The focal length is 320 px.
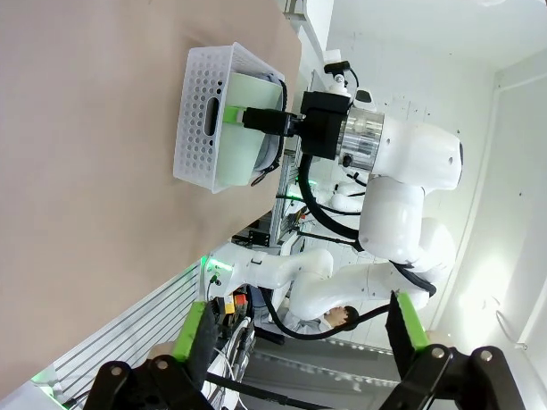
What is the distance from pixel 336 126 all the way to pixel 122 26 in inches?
10.99

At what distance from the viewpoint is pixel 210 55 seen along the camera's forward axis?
41.5 centimetres

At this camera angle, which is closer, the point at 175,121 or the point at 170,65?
the point at 170,65

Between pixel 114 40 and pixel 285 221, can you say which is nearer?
pixel 114 40

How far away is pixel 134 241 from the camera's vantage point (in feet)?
1.345

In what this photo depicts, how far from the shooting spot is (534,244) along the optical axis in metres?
1.855

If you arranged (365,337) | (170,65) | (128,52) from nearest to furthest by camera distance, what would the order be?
(128,52), (170,65), (365,337)

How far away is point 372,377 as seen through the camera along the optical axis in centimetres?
340.8

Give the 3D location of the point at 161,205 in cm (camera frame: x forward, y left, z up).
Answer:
(46.1, 16.8, 0.0)

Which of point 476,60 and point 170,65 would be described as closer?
point 170,65

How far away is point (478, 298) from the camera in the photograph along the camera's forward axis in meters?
2.577

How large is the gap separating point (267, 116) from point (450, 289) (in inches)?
146.20

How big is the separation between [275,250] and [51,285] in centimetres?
198.7

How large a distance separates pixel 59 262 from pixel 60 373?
0.321 m

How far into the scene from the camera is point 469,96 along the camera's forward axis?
2.892 metres

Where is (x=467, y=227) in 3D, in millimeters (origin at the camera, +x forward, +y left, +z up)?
(3132, -2147, -232)

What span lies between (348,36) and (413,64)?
794 mm

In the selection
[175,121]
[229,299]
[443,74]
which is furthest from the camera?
[443,74]

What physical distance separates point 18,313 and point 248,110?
361 mm

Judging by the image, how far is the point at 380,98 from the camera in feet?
10.699

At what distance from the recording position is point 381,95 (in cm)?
325.0

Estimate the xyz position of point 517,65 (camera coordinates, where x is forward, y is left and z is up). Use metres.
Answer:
(2.256, -2.310, 1.367)

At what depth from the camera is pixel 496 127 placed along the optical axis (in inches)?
107.65
